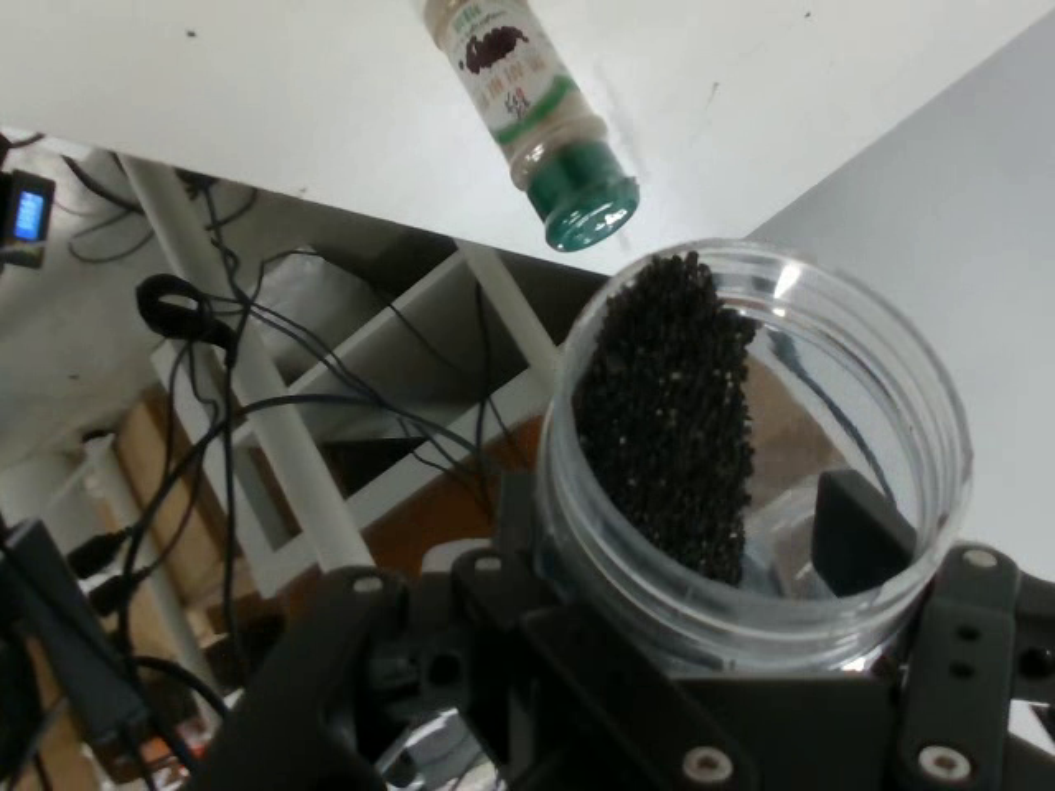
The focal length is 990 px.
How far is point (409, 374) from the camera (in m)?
1.538
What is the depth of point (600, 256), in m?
0.667
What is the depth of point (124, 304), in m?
1.397
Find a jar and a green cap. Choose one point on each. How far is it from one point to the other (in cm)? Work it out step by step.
Jar: pixel (536, 114), depth: about 34.0 cm
Green cap: pixel (581, 193), depth: about 33.2 cm
Difference across the image: about 3.2 cm
Depth difference = 34.0 - 33.2 = 0.8 cm
Distance = sqrt(difference across the image^2 + depth difference^2) = sqrt(3.2^2 + 0.8^2) = 3.3 cm
